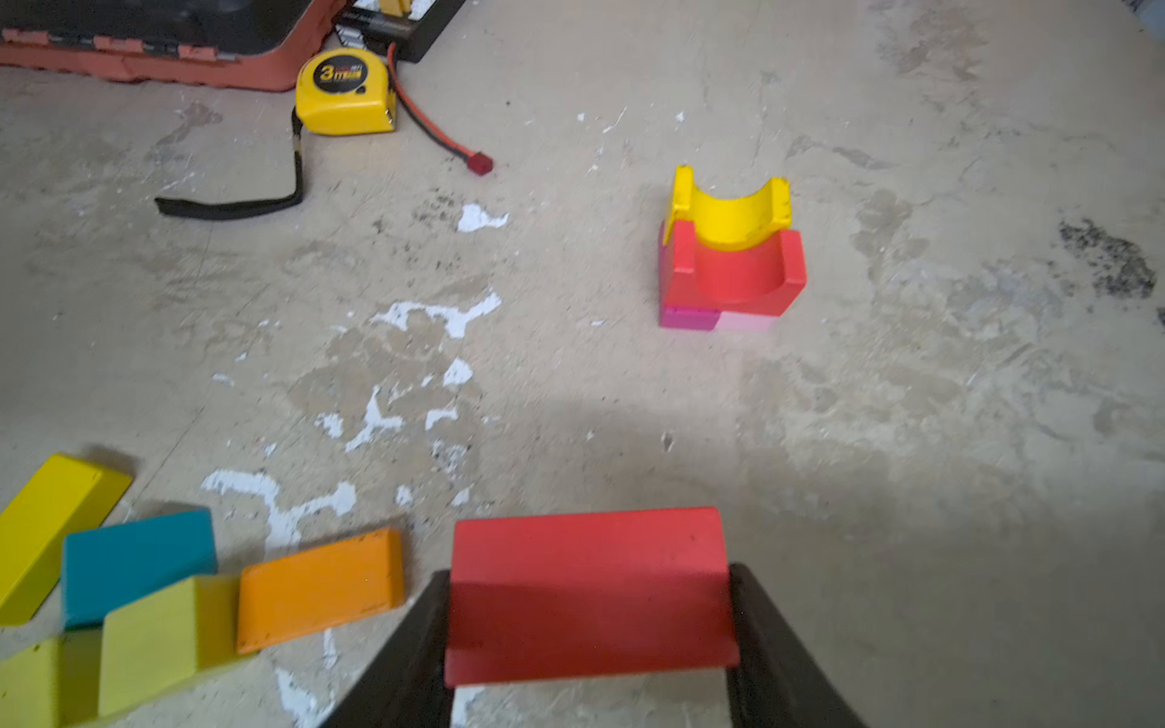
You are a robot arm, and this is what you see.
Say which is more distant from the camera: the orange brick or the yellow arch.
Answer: The yellow arch.
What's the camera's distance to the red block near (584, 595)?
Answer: 84 millimeters.
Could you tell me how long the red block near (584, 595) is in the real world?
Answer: 57 millimeters.
